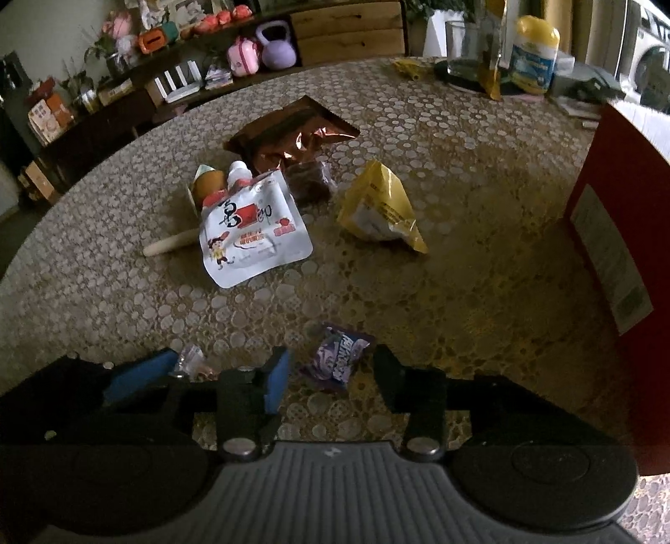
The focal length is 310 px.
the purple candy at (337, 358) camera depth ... 16.0 centimeters.
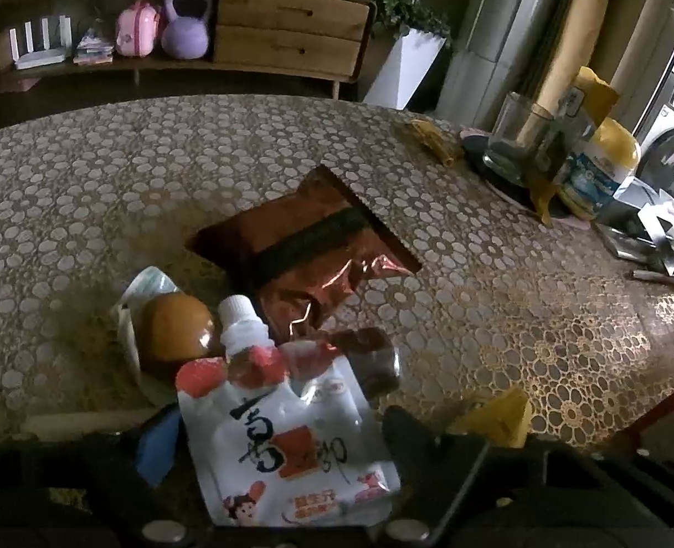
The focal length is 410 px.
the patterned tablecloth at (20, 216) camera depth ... 21.3 centimeters.
